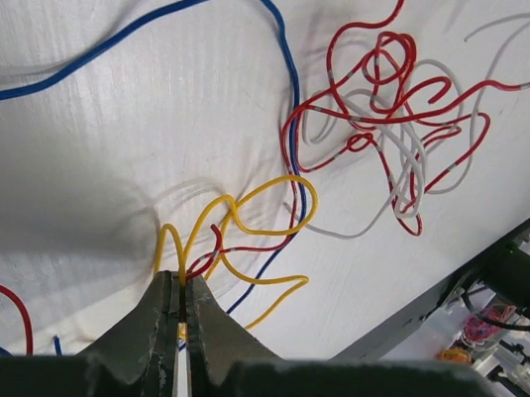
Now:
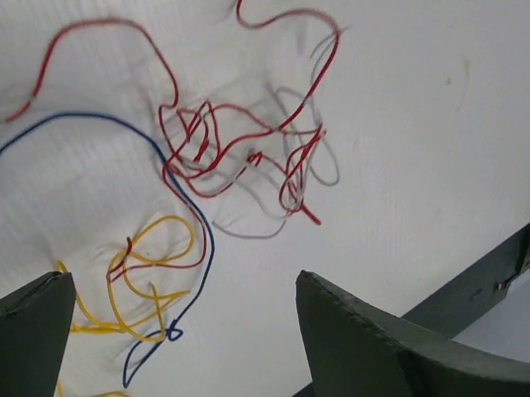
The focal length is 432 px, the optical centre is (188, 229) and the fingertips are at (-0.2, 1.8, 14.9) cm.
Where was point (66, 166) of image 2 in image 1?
[187, 74]
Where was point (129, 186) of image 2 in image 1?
[242, 124]
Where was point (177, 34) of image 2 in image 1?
out of view
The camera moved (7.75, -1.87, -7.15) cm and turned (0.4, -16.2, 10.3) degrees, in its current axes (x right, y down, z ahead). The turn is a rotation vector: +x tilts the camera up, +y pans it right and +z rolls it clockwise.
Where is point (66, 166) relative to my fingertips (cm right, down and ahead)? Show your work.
In image 1: (187, 74)
Lens distortion: small
Without the rotation = (187, 74) rotated by (-0.4, 16.2, -10.3) degrees = (283, 64)
Shift in x = 283 - 66 = 217 px
Pixels from centre = 283 - 188 = 95 px
Depth = (focal length * move right - pixels from centre * move ahead) / shift = (432 * 7.75 - 95 * (-7.15)) / 217 = (3348 - (-679.25)) / 217 = 4027.25 / 217 = 18.6 cm
Right of the camera = (x - centre x) * depth / focal length = (66 - 188) * 18.6 / 432 = -5.3 cm
Down from the camera = (y - centre y) * depth / focal length = (166 - 229) * 18.6 / 432 = -2.7 cm
From the fingertips = (right, down, depth) - fingertips = (-5.3, -2.7, 18.6) - (-0.2, 1.8, 14.9) = (-5.1, -4.5, 3.7) cm
If I closed now, would that point be between the fingertips? no
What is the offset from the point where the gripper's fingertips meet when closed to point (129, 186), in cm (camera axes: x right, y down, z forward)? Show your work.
In image 1: (242, 124)
Lens distortion: small
Without the rotation = (242, 124) rotated by (-0.4, 16.2, -10.3) degrees = (352, 100)
Shift in x = 352 - 129 = 223 px
Pixels from centre = 352 - 188 = 164 px
Depth = (focal length * move right - pixels from centre * move ahead) / shift = (432 * 7.75 - 164 * (-7.15)) / 223 = (3348 - (-1172.6)) / 223 = 4520.6 / 223 = 20.3 cm
Right of the camera = (x - centre x) * depth / focal length = (129 - 188) * 20.3 / 432 = -2.8 cm
Down from the camera = (y - centre y) * depth / focal length = (186 - 229) * 20.3 / 432 = -2.0 cm
From the fingertips = (right, down, depth) - fingertips = (-2.8, -2.0, 20.3) - (-0.2, 1.8, 14.9) = (-2.6, -3.8, 5.4) cm
If I closed now, would that point be between the fingertips? no
